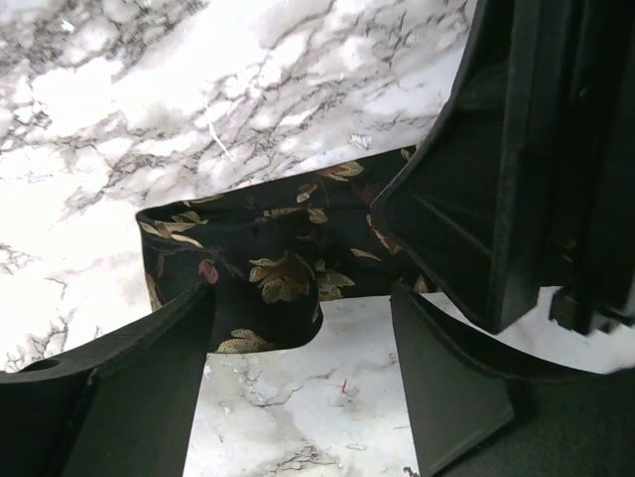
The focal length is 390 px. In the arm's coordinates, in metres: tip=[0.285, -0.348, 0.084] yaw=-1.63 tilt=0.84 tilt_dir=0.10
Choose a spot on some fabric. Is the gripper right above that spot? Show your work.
Fabric: pixel (283, 245)
Spot straight below the gripper: (309, 287)
Gap right in the image ≈ -0.009 m
Gap up in the image ≈ 0.017 m
Image right, in the arm's axes = (cos(yaw), sin(yaw)) = (cos(-1.63), sin(-1.63)) = (-0.059, -0.998)
Image up, in the arm's axes = (-sin(yaw), cos(yaw)) = (0.998, -0.059)
Move = gap right × image right + gap up × image up = -0.009 × (-0.059, -0.998) + 0.017 × (0.998, -0.059) = (0.017, 0.008) m
New position = tip + move = (0.285, -0.348) + (0.017, 0.008) = (0.302, -0.340) m
Distance to move = √(0.017² + 0.008²) = 0.019 m
Lined up (within 0.02 m)? 0.019 < 0.02, so yes
